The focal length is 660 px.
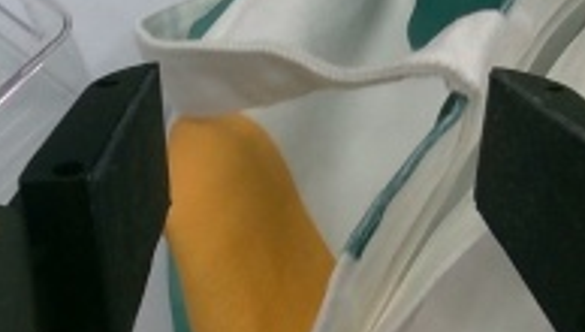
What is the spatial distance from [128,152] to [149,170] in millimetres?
11

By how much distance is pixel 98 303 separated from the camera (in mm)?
81

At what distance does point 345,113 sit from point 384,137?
0.020m

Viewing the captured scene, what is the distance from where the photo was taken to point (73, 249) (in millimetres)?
78

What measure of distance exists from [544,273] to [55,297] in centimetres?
6.4

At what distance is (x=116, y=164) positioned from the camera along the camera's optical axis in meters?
0.083

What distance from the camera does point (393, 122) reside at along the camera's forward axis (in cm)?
28.8

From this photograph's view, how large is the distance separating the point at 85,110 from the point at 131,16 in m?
0.238

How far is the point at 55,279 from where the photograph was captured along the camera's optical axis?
0.080 meters

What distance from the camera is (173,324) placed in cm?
24.5

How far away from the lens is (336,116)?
0.286 meters

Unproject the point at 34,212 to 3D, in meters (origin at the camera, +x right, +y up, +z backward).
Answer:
(-0.030, -0.005, -0.077)

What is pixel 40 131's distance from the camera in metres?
0.286

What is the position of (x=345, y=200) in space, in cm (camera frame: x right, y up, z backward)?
(2.1, -1.4, -27.2)

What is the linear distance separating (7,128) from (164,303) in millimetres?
108

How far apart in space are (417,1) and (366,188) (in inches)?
3.50

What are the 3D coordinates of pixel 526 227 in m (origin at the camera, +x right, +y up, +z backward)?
(0.033, -0.009, -0.094)

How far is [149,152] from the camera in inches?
3.89
